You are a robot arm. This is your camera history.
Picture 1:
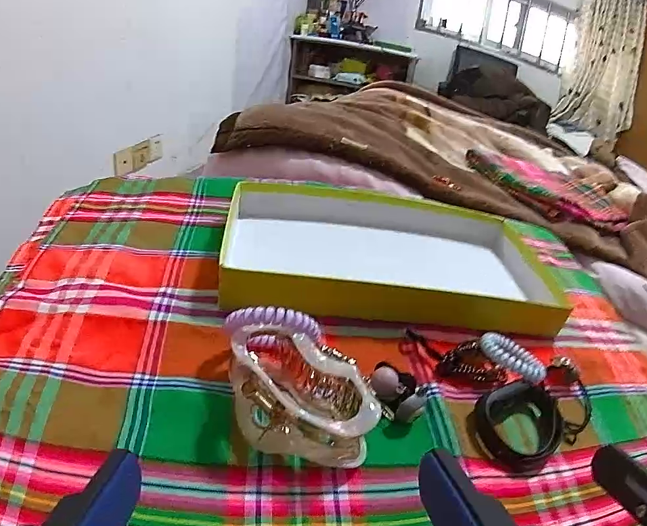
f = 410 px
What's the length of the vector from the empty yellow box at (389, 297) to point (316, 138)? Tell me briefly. Somewhere around 15.8 in.
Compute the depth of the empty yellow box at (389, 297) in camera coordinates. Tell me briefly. It's roughly 10.4 in from the lens.
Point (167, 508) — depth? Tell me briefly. The depth is 5.6 in.
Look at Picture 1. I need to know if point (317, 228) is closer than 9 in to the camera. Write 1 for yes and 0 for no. 0
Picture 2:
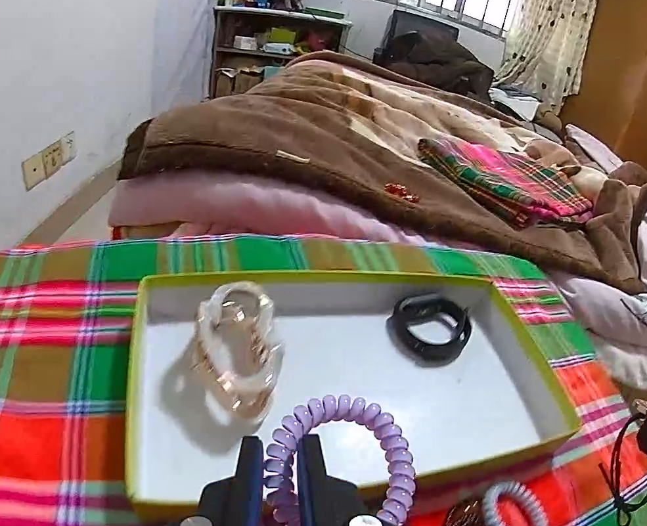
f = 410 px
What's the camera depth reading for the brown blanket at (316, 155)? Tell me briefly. Approximately 20.7 in.
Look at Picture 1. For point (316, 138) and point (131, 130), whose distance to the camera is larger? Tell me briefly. Point (131, 130) is the farther one.
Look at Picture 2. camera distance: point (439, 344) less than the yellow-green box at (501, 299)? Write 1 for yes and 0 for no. 1
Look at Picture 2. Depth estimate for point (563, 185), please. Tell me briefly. Close to 34.2 in.
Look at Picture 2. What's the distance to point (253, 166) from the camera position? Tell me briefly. Estimated at 18.4 in.
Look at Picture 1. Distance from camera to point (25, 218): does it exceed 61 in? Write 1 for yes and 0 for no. 0
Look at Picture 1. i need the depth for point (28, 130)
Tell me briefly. Approximately 29.7 in.
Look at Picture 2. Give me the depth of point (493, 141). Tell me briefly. Depth: 41.0 in.
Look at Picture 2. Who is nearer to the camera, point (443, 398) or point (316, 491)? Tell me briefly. Point (316, 491), I think.
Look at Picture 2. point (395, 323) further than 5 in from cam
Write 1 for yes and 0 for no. 1
